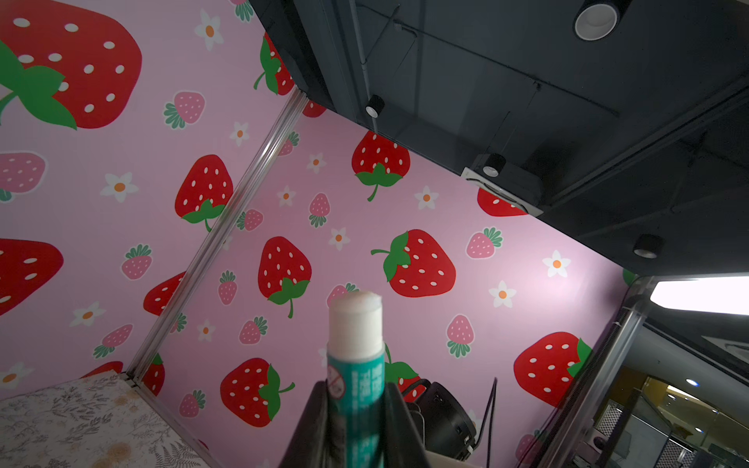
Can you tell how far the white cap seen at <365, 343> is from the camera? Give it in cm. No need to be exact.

~7 centimeters

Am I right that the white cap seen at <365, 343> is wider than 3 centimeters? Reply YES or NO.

NO

